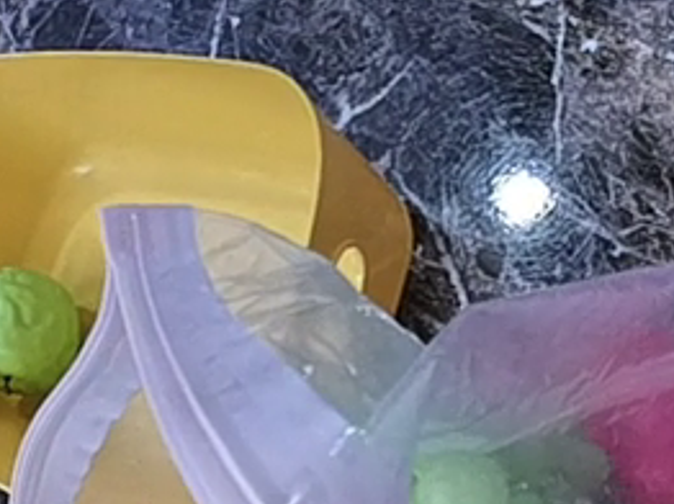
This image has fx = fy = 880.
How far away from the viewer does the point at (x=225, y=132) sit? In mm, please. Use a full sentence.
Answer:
The point at (x=225, y=132) lies at roughly 460 millimetres from the camera.
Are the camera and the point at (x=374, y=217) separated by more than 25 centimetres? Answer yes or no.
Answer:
Yes.
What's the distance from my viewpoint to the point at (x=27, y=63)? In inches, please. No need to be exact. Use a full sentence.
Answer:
The z-distance from the camera to the point at (x=27, y=63) is 19 inches.
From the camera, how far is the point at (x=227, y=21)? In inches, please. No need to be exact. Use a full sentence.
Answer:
The z-distance from the camera to the point at (x=227, y=21) is 22 inches.
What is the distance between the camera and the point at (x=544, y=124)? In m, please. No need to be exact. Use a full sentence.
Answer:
From the viewpoint of this photo, the point at (x=544, y=124) is 0.42 metres away.
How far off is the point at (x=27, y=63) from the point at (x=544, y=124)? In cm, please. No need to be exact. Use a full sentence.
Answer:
The direct distance between the point at (x=544, y=124) and the point at (x=27, y=63) works out to 29 centimetres.
